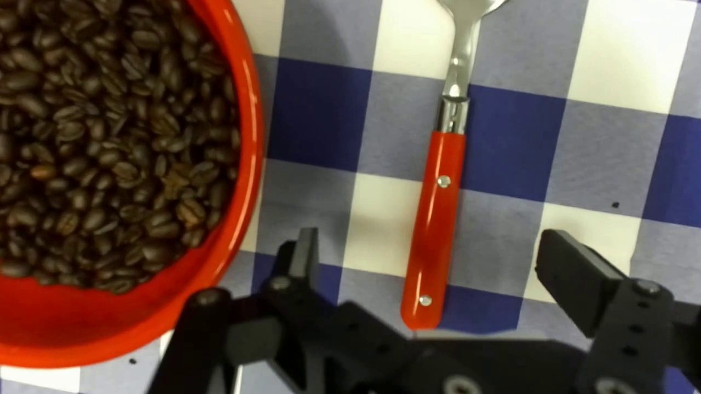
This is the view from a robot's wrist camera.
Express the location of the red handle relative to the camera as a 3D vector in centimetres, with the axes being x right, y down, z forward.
(3.5, 0.7, 16.3)
